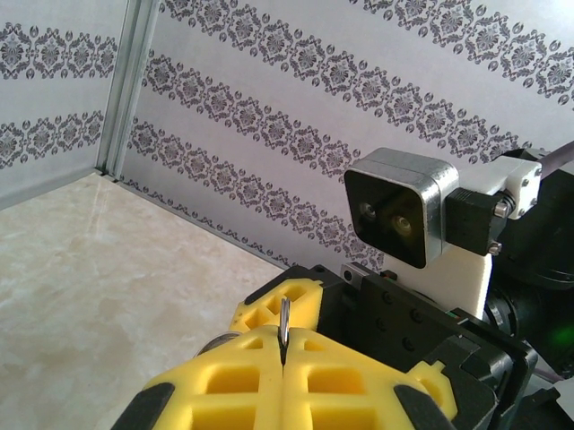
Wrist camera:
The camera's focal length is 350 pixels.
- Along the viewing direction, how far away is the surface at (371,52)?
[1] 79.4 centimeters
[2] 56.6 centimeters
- [2]
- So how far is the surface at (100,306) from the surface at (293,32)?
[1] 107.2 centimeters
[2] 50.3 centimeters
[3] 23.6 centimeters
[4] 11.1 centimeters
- [2]
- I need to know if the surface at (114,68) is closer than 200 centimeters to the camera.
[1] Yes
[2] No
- [1]
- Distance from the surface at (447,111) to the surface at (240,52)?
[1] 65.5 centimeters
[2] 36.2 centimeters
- [2]
